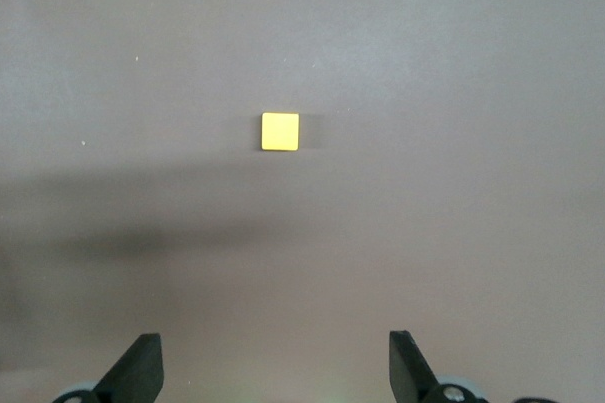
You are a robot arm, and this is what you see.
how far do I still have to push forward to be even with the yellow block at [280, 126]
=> 38.6 cm forward.
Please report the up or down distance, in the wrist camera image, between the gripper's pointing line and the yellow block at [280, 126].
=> Around 11.4 cm up, I think.
